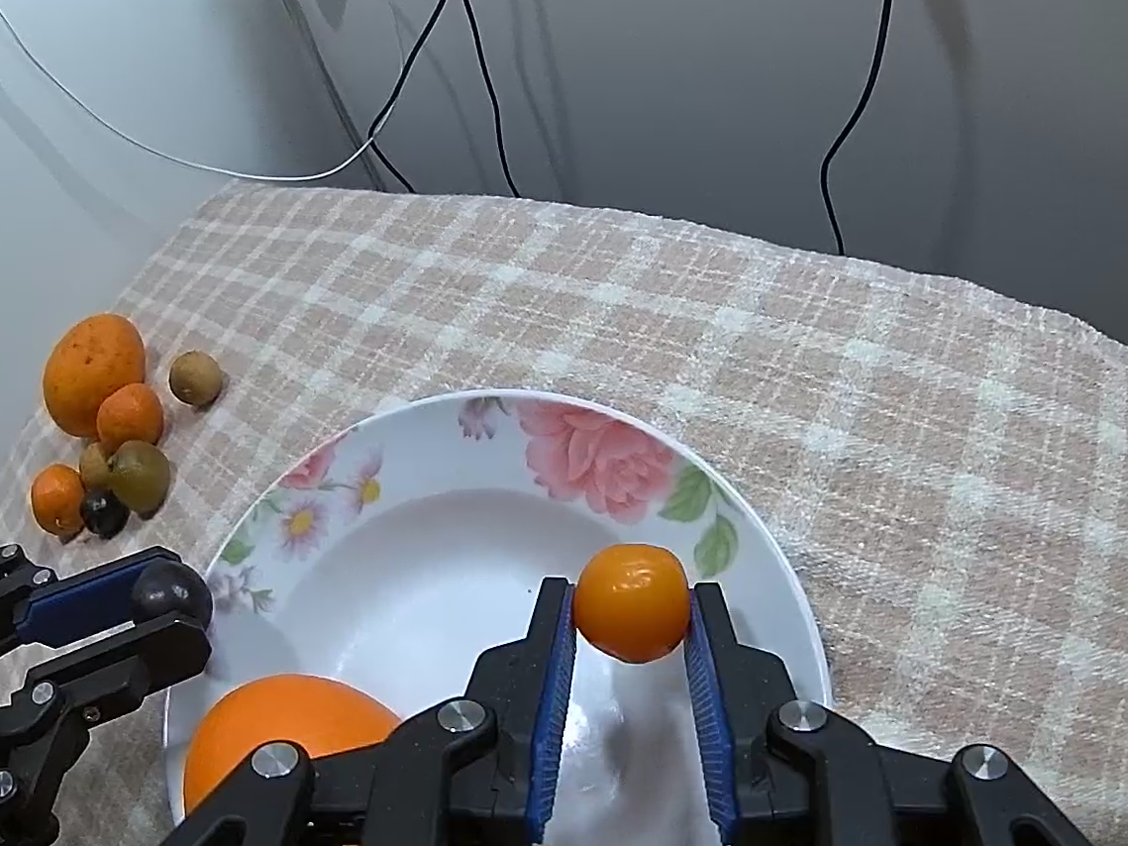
**width of the kumquat? Report lengths in centimetres.**
I'd estimate 2.2 cm.

